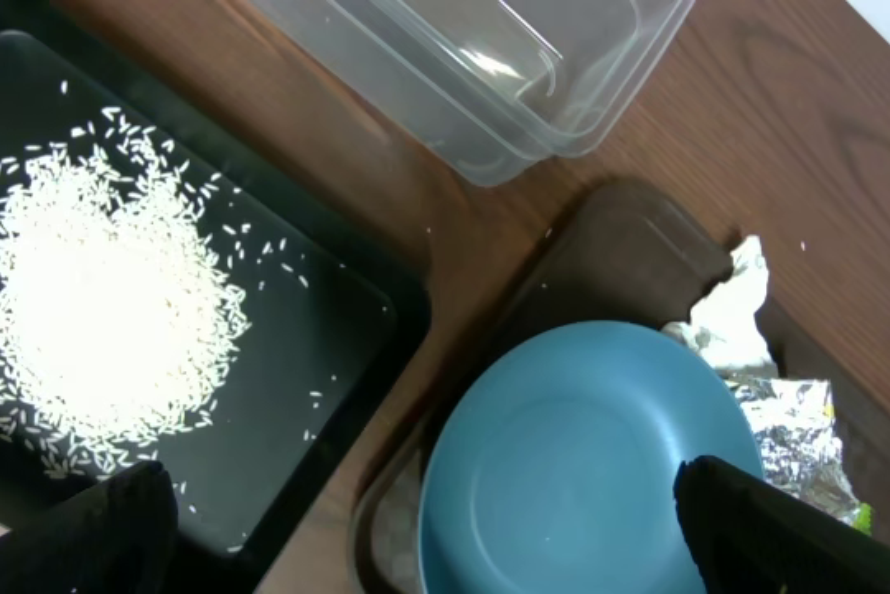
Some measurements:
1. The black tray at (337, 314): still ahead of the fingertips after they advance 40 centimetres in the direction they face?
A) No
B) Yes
A
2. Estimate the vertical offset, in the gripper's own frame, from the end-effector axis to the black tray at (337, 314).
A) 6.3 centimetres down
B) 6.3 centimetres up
A
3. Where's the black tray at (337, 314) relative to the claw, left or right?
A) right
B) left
B
